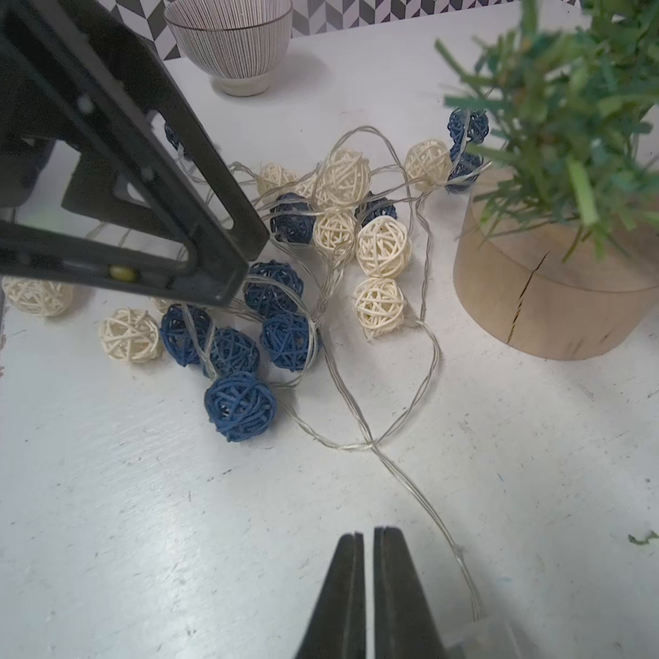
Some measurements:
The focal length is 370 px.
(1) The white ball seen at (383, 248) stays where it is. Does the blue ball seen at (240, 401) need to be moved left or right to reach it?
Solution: right
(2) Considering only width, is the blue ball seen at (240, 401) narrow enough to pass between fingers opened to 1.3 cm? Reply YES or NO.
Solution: NO
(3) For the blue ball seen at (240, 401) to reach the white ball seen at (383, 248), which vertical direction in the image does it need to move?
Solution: up
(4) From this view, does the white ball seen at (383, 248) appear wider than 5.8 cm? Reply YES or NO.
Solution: NO
